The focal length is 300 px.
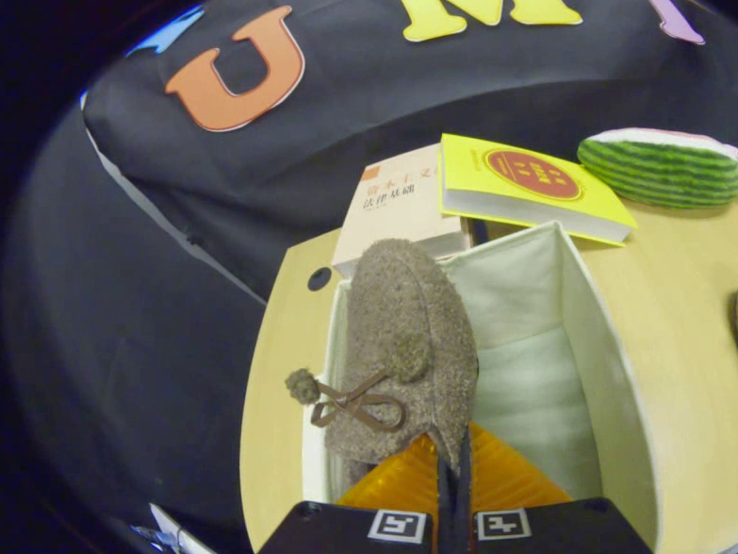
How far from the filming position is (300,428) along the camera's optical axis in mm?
383

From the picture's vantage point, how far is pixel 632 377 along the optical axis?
0.101m

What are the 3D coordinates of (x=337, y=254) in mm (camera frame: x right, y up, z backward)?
(-40, 33, -385)

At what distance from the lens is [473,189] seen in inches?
11.21

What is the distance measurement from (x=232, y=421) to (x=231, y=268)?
50.7cm

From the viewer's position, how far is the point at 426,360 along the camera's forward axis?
5.00 inches

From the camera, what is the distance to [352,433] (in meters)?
0.129

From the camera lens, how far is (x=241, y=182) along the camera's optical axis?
2.139 ft

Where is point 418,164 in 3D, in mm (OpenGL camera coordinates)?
(69, 206, -450)

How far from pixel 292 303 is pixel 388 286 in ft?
1.507

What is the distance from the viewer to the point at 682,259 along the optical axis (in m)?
0.231

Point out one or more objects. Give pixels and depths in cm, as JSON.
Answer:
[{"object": "wooden table", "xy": [688, 262], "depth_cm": 22.3}, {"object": "cream book", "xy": [394, 208], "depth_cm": 39.2}, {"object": "watermelon-striped plush", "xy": [660, 169], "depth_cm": 23.4}, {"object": "fuzzy brown shoe", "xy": [404, 347], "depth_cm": 13.5}, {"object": "open white storage box", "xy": [593, 338], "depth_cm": 16.4}, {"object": "yellow book", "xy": [527, 187], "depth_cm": 29.6}]

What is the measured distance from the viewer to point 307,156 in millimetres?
594

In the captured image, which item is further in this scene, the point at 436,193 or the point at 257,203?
the point at 257,203

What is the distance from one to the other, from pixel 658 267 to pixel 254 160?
2.542ft

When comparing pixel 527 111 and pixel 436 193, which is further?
pixel 527 111

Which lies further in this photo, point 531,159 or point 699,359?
point 531,159

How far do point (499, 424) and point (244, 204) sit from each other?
0.742 meters
